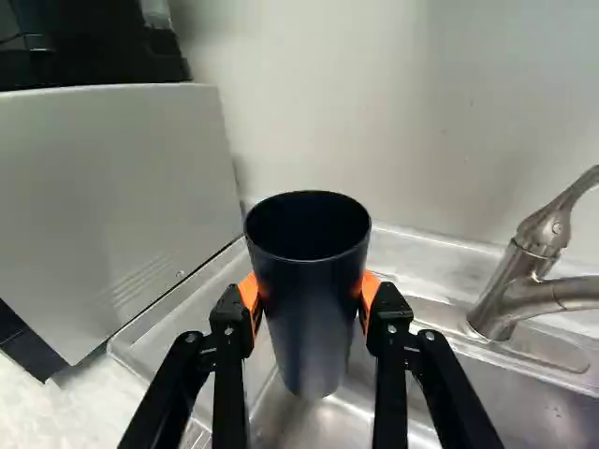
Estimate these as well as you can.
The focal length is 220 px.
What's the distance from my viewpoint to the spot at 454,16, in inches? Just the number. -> 10.2
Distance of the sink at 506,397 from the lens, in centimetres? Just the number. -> 30.9
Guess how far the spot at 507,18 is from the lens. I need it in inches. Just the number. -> 9.5
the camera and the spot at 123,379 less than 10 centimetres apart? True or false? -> false
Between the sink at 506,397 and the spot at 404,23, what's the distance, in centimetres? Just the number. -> 53.3
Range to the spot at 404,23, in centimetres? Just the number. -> 28.3
